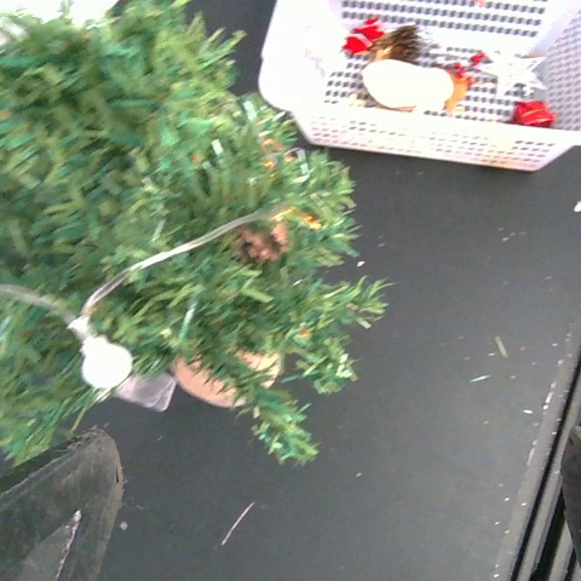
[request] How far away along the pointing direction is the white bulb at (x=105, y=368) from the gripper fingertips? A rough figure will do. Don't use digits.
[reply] seven centimetres
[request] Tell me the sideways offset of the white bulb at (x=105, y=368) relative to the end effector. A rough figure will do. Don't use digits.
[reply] left by nine centimetres
